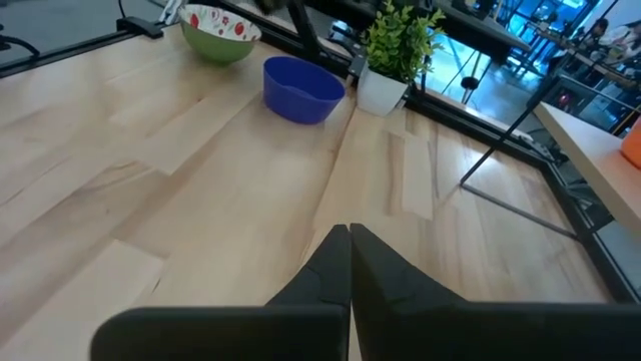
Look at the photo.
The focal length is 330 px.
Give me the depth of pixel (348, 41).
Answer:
0.765 m.
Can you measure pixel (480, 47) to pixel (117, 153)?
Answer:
0.962 m.
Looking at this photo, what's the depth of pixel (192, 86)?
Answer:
0.416 m.
